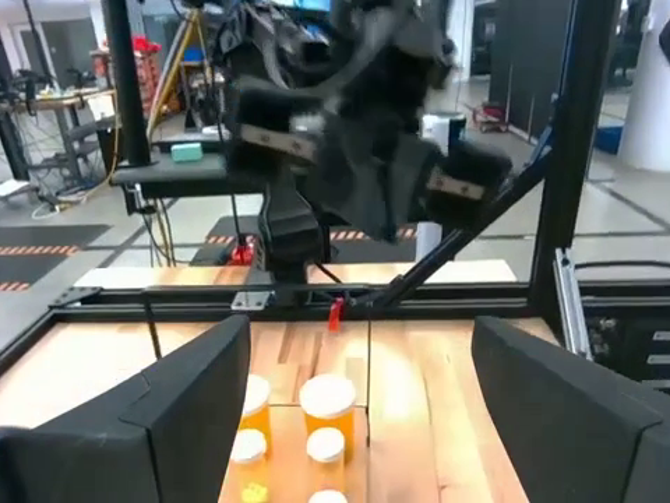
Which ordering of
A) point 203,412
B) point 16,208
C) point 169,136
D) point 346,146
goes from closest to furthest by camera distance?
point 203,412 < point 346,146 < point 169,136 < point 16,208

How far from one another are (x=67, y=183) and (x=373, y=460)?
439.8 centimetres

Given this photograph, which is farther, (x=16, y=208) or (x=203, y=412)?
(x=16, y=208)

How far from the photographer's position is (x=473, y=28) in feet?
16.091

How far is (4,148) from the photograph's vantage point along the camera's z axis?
3730 millimetres

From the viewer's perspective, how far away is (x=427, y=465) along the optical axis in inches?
16.73

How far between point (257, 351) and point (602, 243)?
8.946ft

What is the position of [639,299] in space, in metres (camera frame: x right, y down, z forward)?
(0.425, 0.067, 0.636)

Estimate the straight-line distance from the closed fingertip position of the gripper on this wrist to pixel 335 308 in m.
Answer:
0.534

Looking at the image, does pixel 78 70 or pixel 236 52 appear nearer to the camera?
pixel 236 52

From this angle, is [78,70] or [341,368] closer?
[341,368]

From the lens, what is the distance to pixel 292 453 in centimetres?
39.0

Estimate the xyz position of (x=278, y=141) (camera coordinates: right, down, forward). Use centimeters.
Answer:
(-3.6, -6.9, 28.4)

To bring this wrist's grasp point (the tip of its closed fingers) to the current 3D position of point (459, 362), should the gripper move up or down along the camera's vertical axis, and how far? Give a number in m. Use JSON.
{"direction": "down", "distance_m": 0.117}

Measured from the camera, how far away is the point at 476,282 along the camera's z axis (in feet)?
2.268

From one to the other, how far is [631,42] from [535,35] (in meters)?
0.864

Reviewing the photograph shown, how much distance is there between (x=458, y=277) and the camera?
0.742m

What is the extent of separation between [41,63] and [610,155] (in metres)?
5.284

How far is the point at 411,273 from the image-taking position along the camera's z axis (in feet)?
2.079

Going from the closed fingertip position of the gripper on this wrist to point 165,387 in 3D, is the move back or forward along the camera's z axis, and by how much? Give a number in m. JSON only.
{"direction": "back", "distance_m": 0.041}

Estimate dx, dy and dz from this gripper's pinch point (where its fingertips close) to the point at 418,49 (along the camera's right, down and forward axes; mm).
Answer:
(43, -141, 163)

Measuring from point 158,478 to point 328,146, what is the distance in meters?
0.235

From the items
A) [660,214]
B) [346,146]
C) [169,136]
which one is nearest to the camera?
[346,146]

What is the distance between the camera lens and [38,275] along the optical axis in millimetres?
2686

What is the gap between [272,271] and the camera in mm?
672

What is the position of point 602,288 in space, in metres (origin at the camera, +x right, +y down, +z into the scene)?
(0.384, 0.053, 0.656)

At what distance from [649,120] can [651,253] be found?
1.704 meters
